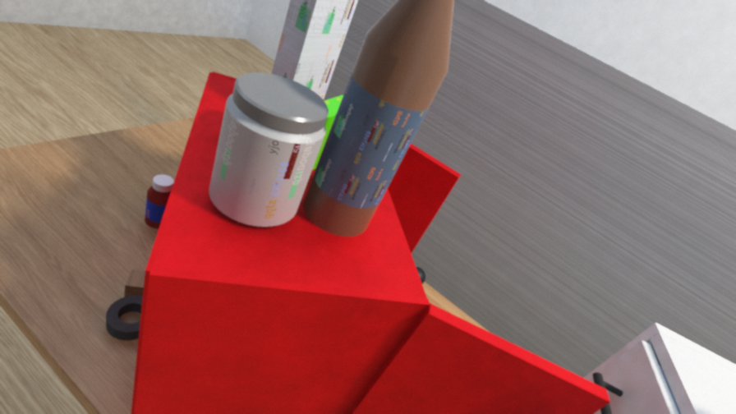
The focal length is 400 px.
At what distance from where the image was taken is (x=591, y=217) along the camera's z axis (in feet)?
2.939

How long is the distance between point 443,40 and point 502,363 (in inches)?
11.83

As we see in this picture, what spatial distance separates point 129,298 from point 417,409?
0.407m

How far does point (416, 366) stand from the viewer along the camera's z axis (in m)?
0.415

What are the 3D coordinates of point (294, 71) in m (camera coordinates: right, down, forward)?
(-0.089, -0.165, 0.481)

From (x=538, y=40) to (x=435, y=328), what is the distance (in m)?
0.718

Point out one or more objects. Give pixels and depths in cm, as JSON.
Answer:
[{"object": "jar", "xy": [266, 149], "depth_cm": 31.7}, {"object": "bottle", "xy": [158, 200], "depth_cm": 63.8}]

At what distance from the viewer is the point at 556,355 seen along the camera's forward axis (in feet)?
3.441

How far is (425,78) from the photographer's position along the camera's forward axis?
31.6cm

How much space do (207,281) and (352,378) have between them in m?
0.223

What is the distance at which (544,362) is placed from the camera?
1.251 ft

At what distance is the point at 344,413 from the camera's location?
502 millimetres

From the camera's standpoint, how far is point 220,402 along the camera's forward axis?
0.429 metres

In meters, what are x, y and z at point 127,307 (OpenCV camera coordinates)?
(-0.327, 0.137, 0.538)

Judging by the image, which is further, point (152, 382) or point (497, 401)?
point (497, 401)

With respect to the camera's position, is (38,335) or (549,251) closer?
(38,335)

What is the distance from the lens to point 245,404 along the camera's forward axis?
0.441 m

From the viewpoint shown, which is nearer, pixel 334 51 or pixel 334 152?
pixel 334 152
